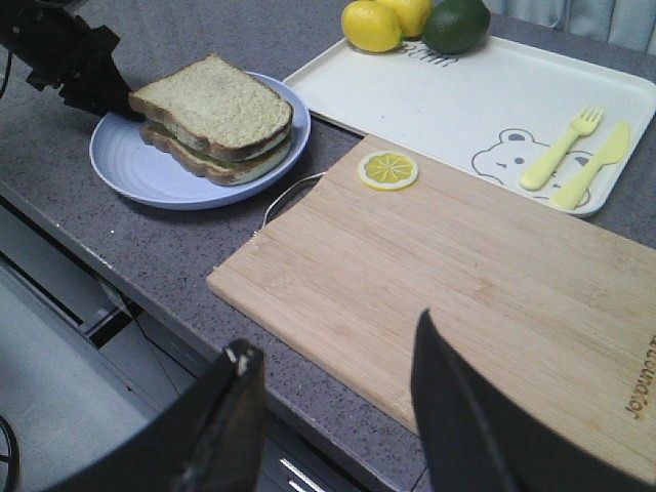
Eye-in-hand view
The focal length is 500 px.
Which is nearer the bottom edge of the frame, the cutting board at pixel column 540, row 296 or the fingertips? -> the fingertips
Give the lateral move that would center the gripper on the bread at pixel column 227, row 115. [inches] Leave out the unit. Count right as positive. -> -4.0
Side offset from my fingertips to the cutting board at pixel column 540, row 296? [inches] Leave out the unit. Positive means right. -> 6.2
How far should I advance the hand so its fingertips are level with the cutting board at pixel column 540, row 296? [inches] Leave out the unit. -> 9.7
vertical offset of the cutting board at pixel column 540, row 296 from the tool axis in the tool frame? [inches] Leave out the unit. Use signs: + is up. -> -4.3
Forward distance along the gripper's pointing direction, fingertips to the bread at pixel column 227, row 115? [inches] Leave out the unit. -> 16.1
